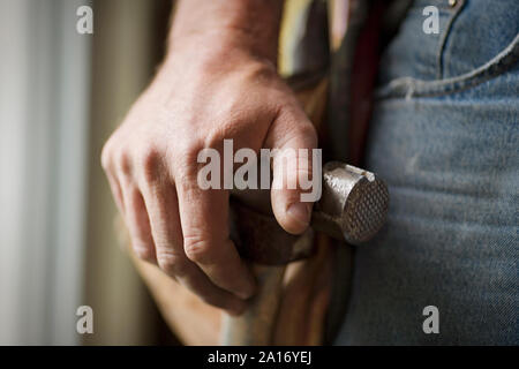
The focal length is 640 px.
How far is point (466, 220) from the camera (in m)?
0.31
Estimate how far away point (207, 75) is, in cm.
31.3
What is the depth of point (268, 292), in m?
0.34
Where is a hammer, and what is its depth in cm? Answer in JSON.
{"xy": [279, 247], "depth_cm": 32.2}
